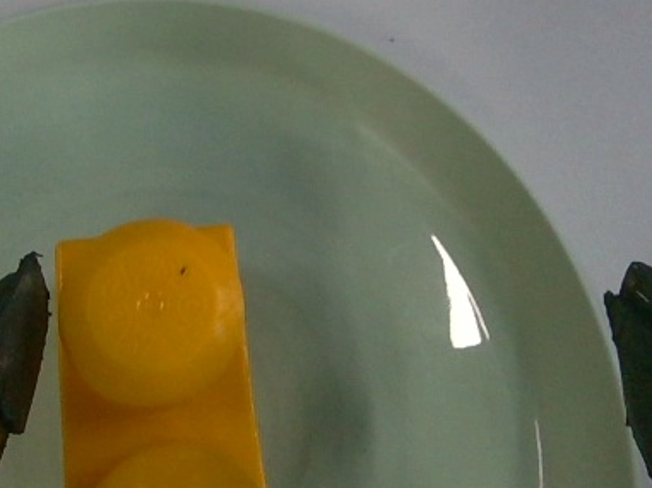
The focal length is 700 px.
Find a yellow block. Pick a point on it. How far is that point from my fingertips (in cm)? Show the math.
Where the fingertips would meet: at (327, 305), depth: about 10.0 cm
Yellow block: at (156, 387), depth: about 9.2 cm
Ahead = object depth - fingertip depth = 9.2 - 10.0 = -0.8 cm
Right of the fingertips: about -2.3 cm
Down from the fingertips: about 0.9 cm
Total distance = sqrt(ahead^2 + right^2 + down^2) = sqrt((-0.8)^2 + (-2.3)^2 + 0.9^2) = 2.6 cm
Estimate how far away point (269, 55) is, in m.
0.169
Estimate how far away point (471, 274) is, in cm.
16.0
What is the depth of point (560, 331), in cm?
15.3
